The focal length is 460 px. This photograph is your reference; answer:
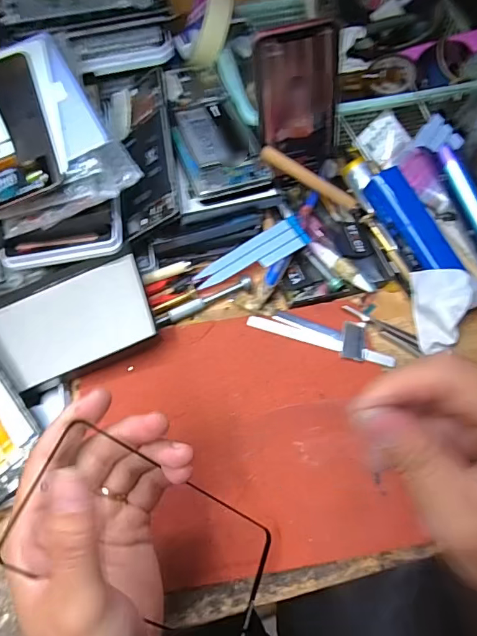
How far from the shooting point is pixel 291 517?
0.337 meters

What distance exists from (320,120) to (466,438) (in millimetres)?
324

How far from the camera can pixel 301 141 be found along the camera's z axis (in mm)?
436

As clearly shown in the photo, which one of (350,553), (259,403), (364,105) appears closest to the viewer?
(350,553)

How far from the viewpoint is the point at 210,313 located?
41.9 cm

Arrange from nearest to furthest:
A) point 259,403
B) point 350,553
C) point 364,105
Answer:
point 350,553, point 259,403, point 364,105

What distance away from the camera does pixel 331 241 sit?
43.0 cm

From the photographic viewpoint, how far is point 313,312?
0.426 m

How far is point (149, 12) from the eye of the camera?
0.425 m

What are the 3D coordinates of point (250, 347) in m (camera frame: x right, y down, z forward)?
(0.011, 0.026, 0.399)

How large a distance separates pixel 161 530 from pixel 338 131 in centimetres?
37.8

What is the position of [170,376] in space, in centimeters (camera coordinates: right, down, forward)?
(-5.8, 5.0, 38.9)

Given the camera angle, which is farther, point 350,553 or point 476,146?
point 476,146

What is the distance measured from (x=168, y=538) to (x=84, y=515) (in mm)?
153

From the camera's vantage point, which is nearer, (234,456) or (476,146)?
(234,456)

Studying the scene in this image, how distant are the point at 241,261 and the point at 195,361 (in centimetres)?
10.2

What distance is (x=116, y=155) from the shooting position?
372 millimetres

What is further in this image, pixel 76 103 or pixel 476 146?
pixel 476 146

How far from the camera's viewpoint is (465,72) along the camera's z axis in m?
0.476

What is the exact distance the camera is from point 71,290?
41.3cm

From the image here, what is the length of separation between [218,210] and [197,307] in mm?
90

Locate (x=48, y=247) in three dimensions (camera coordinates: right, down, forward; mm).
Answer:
(-163, -61, 391)

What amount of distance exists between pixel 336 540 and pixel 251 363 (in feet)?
0.493
